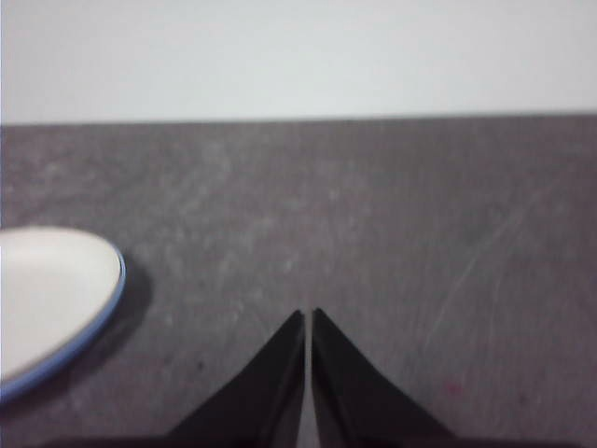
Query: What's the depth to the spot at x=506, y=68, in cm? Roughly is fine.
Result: 66cm.
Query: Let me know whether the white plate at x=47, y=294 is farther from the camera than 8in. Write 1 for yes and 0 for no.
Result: 1
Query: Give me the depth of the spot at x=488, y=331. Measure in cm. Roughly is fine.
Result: 29cm.
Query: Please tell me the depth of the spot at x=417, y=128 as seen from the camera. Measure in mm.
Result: 650mm.
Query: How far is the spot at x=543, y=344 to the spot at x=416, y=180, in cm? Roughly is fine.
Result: 25cm.
